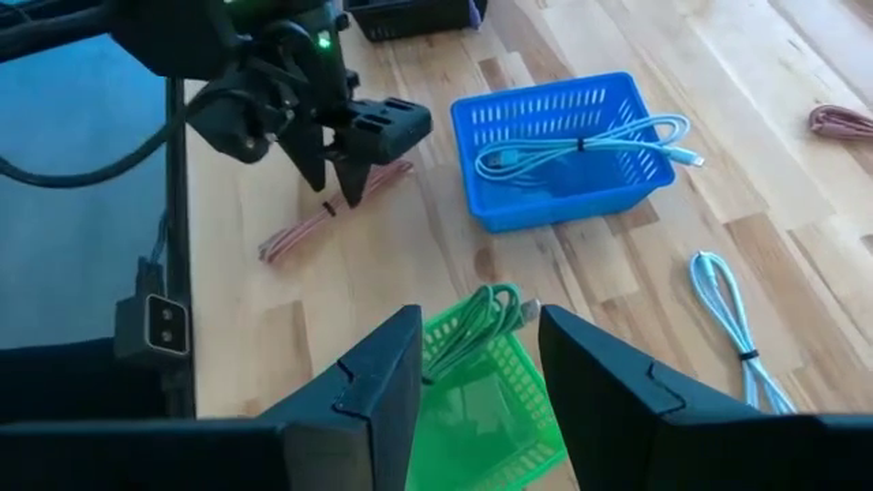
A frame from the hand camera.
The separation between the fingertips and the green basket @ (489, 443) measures 24 centimetres.
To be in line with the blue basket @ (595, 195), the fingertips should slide 10 centimetres to the right.
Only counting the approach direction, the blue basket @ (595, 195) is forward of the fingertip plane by 22 centimetres.
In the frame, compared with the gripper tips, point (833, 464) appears lower.
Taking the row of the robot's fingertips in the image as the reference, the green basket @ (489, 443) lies below it.
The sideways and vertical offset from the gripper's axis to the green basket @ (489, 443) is 2 centimetres to the right and 19 centimetres down.
